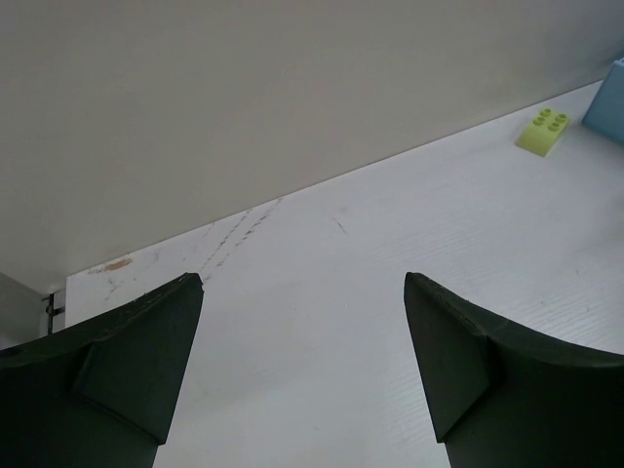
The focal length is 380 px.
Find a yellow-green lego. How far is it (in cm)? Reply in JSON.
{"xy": [538, 136], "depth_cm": 40.3}
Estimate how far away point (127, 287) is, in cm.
39.0
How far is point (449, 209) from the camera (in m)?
0.39
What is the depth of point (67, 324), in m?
0.38
